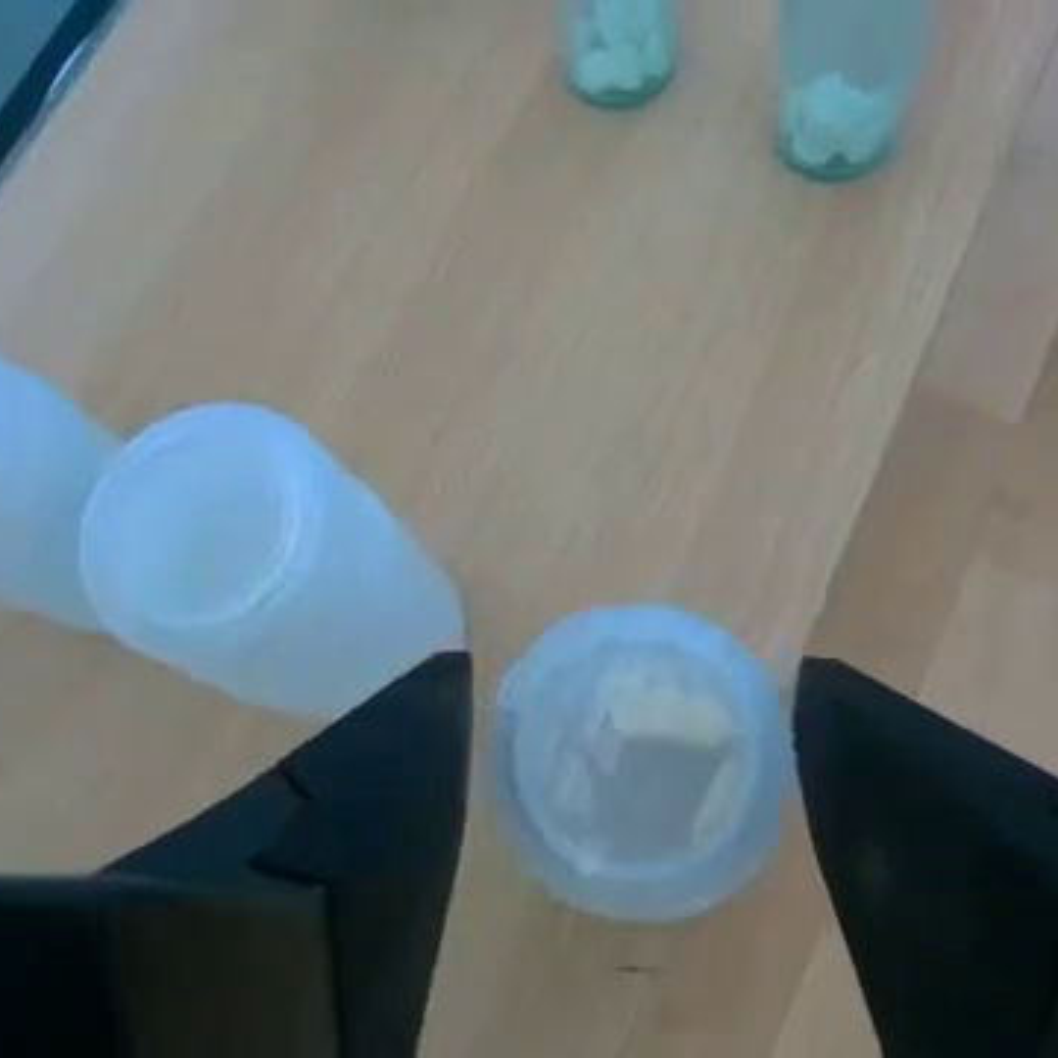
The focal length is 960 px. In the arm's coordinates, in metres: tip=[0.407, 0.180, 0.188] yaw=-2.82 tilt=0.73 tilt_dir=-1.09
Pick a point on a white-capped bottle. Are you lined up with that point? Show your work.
White-capped bottle: pixel (630, 753)
Spot straight below the gripper: (639, 704)
Gap right in the picture ≈ -0.001 m
Gap up in the picture ≈ -0.008 m
Picture right, in the arm's axes = (cos(yaw), sin(yaw)) = (cos(-2.82), sin(-2.82)) = (-0.949, -0.316)
Picture up, in the arm's axes = (-sin(yaw), cos(yaw)) = (0.316, -0.949)
Move = gap right × picture right + gap up × picture up = -0.001 × (-0.949, -0.316) + (-0.008) × (0.316, -0.949) = (-0.002, 0.008) m
New position = tip + move = (0.407, 0.180) + (-0.002, 0.008) = (0.405, 0.188) m
Length of the move = √((-0.002)² + 0.008²) = 0.008 m
Lined up (within 0.02 m)? 0.008 < 0.02, so yes
